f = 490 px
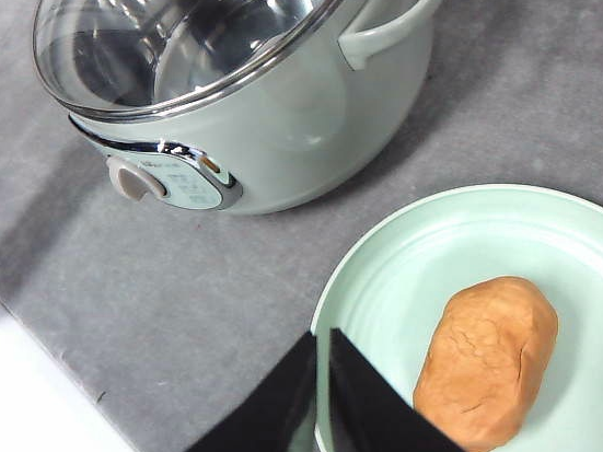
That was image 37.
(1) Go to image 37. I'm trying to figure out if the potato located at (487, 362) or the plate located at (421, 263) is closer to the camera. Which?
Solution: potato
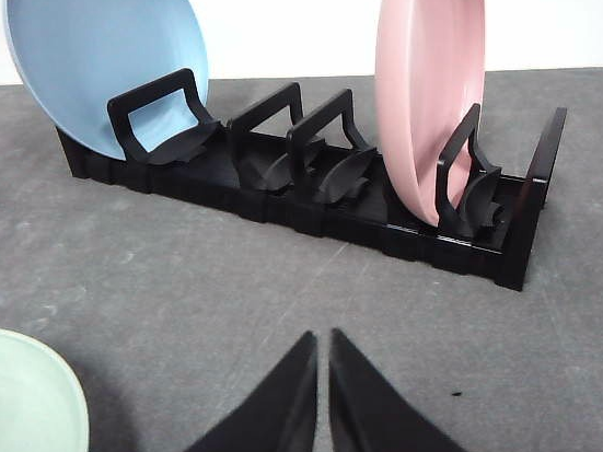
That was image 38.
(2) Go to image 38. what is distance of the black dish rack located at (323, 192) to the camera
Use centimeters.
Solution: 37.4
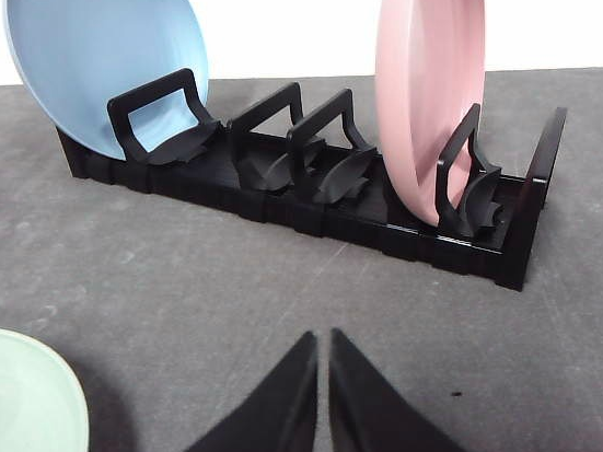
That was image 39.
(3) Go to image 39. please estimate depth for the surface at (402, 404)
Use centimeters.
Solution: 8.7
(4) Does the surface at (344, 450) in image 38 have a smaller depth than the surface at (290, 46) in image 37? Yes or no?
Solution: yes
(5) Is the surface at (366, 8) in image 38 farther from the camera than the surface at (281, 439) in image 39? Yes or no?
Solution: yes
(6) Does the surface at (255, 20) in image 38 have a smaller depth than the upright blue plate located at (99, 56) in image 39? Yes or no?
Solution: no
